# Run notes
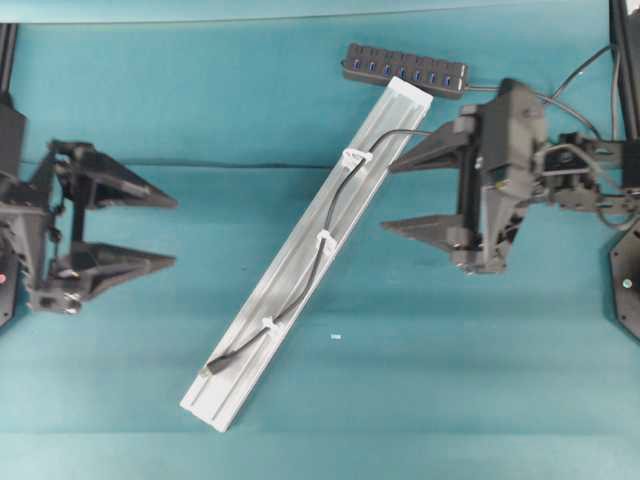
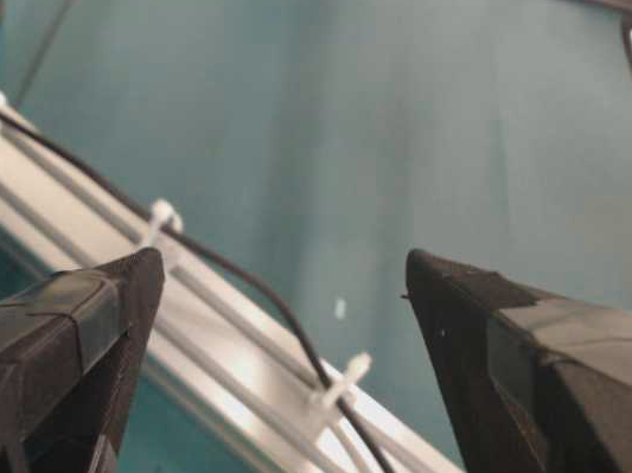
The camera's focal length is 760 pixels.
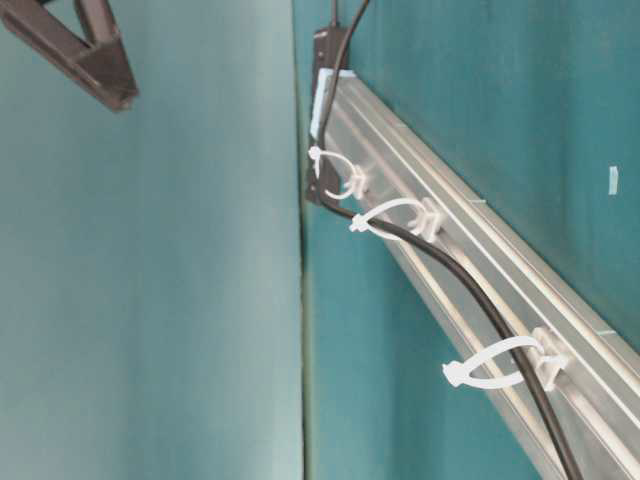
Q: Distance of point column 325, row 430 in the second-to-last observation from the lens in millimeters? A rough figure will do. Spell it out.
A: three hundred sixty-five millimetres
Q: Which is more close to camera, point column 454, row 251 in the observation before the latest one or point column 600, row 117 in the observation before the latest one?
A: point column 454, row 251 in the observation before the latest one
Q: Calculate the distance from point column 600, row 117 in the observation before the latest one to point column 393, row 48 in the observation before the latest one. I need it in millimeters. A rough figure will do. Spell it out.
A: one hundred seventy-eight millimetres
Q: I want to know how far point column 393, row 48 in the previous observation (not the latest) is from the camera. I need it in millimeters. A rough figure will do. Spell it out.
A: six hundred two millimetres
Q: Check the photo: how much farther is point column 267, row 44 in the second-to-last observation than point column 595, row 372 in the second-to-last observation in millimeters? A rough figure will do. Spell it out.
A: four hundred seventy-three millimetres
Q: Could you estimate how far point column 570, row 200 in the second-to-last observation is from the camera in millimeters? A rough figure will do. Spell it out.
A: five hundred forty-seven millimetres
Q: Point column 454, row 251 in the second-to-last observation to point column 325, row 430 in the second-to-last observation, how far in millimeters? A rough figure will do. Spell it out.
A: one hundred seventy-four millimetres
